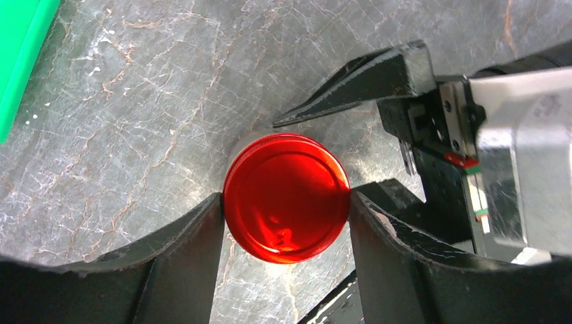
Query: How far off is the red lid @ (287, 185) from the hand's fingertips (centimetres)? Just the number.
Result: 1.6
